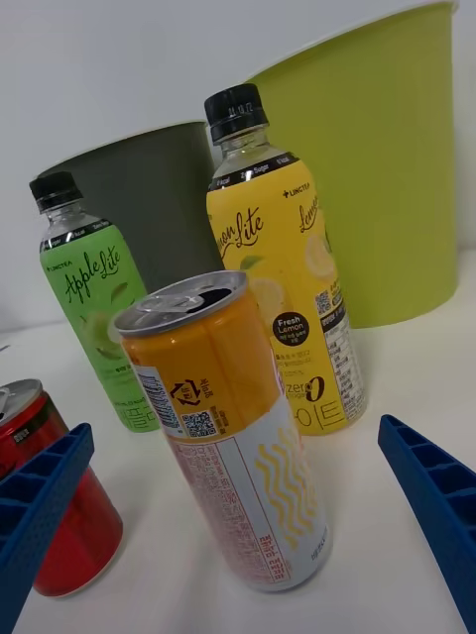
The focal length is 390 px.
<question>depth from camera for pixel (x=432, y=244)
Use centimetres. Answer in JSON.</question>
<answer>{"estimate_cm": 33.1}</answer>
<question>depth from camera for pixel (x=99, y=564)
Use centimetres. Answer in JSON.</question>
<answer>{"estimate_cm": 20.1}</answer>
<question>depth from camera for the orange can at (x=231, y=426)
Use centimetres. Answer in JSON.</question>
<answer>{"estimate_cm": 13.4}</answer>
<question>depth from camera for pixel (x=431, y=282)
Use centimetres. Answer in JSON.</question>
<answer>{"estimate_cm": 34.4}</answer>
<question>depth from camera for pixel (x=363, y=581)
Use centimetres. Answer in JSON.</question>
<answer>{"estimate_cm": 16.2}</answer>
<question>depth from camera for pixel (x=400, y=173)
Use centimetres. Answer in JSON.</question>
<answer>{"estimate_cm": 29.9}</answer>
